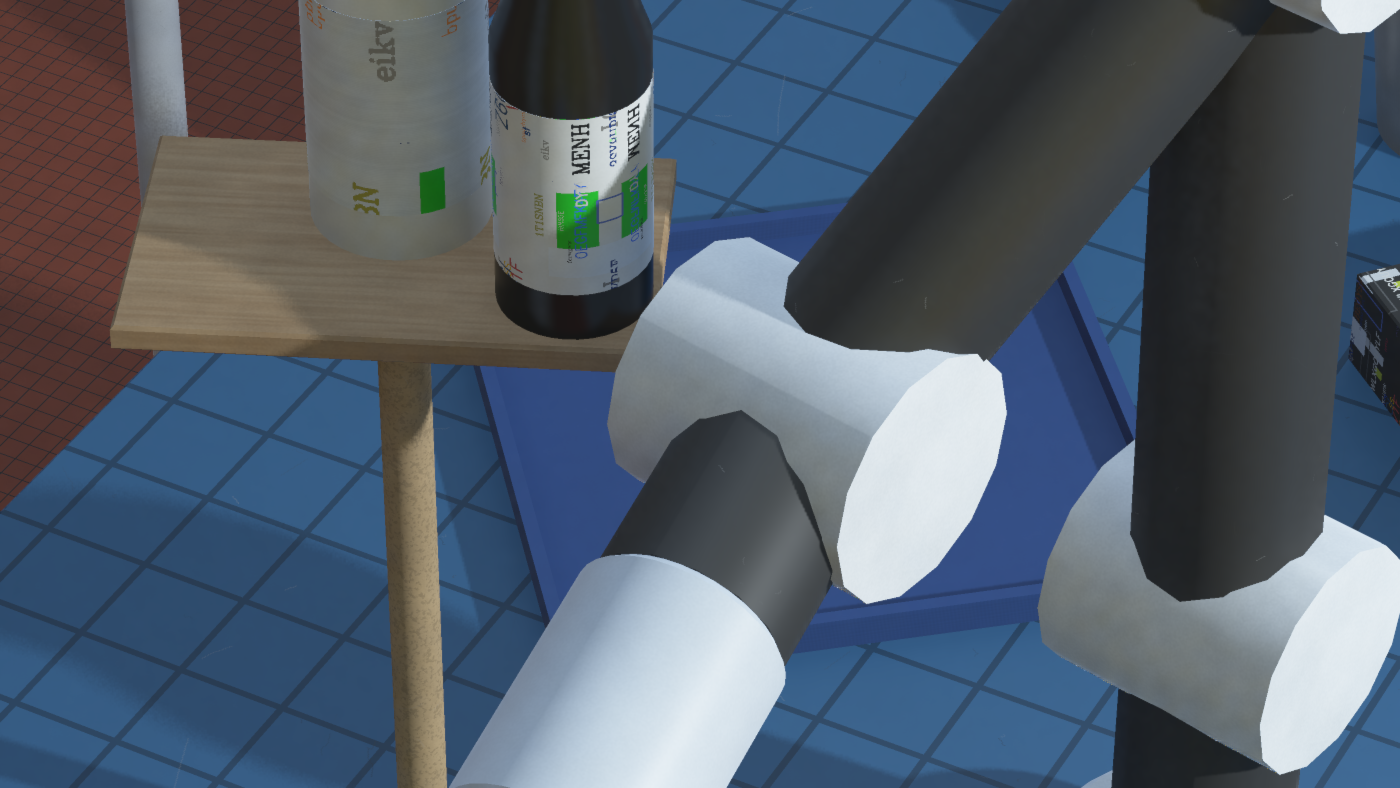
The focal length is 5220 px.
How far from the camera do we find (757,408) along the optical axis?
1.317 m

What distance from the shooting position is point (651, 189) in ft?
4.497

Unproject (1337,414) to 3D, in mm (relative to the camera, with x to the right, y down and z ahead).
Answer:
(213, 7, 1743)

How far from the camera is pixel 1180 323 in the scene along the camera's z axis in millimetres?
1377

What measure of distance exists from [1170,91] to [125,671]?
0.483 metres

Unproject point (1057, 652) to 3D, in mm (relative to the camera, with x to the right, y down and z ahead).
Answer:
(101, 73, 1480)

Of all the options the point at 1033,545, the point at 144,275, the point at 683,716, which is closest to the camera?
the point at 683,716

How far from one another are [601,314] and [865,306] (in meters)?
0.092

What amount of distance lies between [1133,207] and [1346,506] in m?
0.172

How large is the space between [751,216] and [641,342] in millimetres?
475

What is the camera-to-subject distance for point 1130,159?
4.290 feet

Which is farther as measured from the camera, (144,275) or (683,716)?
(144,275)

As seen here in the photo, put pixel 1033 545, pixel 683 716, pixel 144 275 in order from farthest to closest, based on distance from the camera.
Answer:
pixel 1033 545
pixel 144 275
pixel 683 716

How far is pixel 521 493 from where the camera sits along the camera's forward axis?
1692 mm

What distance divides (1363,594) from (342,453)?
413mm

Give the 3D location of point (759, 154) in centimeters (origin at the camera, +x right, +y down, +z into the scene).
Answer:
(2.1, -8.5, 185.5)

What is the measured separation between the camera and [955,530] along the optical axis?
135.7cm

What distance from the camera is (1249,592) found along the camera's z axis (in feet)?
4.682

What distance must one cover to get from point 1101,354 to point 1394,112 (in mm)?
170

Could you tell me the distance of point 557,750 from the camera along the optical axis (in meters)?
1.258

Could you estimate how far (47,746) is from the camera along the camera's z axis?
5.298 feet
